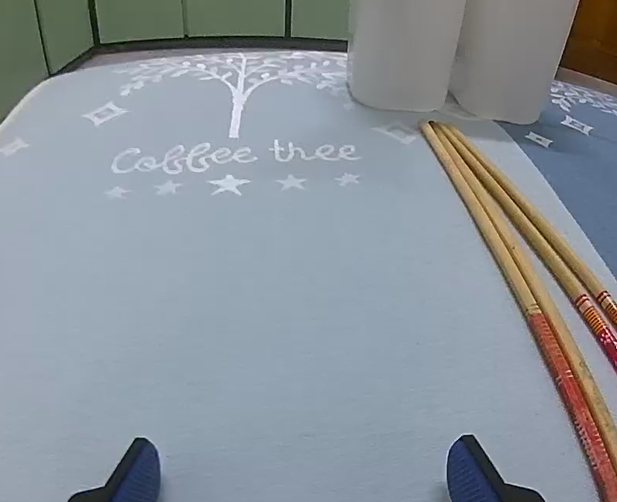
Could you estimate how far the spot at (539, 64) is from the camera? About 0.279 m.
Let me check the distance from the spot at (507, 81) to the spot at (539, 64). About 0.026 m.
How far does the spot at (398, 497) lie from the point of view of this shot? About 0.116 m.
